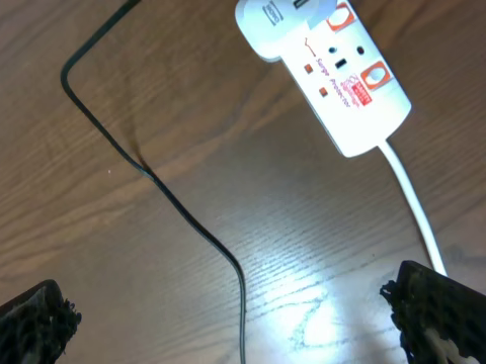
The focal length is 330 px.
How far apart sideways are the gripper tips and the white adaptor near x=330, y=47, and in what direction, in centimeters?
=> 8.7 cm right.
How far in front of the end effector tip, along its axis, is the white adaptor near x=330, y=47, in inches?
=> 8.1 in.
